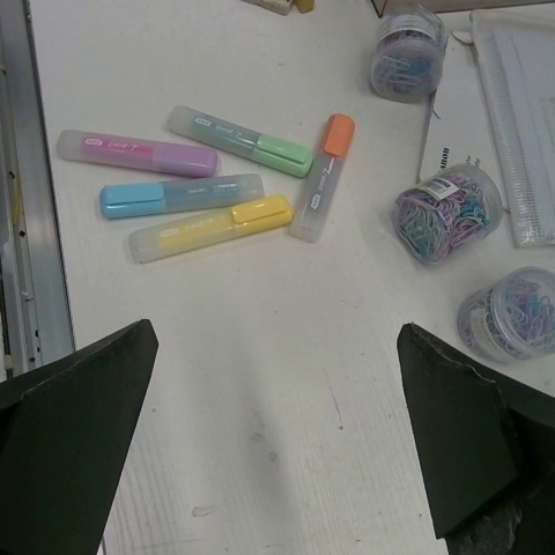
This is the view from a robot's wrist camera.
Sorting detections by x descending, would the blue highlighter at (162,197) come before or after an object sitting exactly at the image centre?
A) after
B) before
A)
Suppose a light puff of air blows the orange-capped marker at (309,222) slightly toward the camera's right. Do the orange-capped marker at (309,222) and the blue highlighter at (162,197) end up closer together or further apart?
A) closer together
B) further apart
B)
The orange-capped marker at (309,222) is not as close as the pink highlighter at (187,161) to which side edge of the photo, left or right?
A) right
B) left
B)
